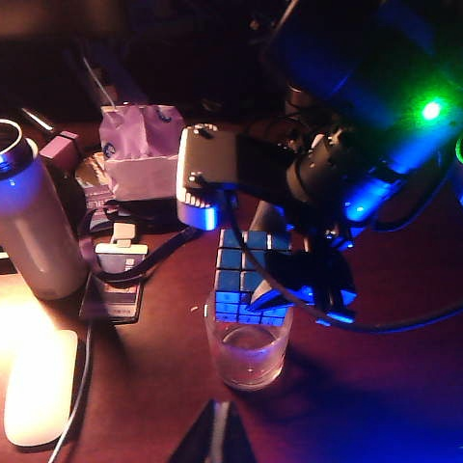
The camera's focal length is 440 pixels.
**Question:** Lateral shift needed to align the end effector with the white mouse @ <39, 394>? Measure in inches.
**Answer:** Left: 7.9 inches

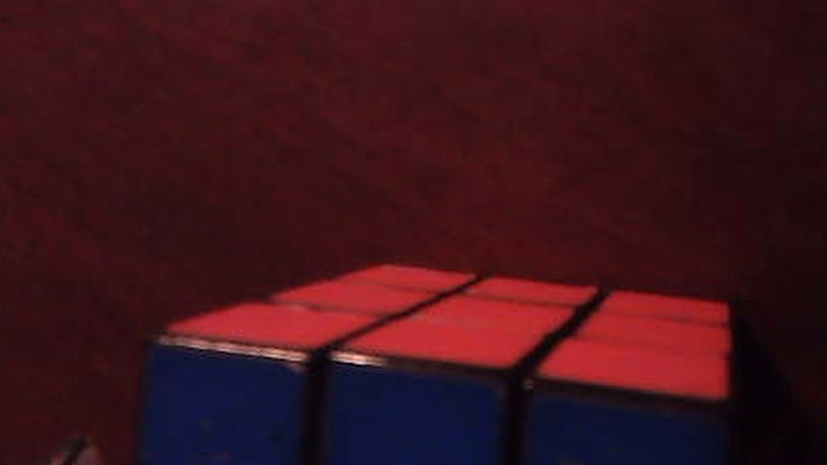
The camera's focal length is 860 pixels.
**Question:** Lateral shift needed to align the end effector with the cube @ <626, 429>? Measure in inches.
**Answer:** Right: 0.7 inches

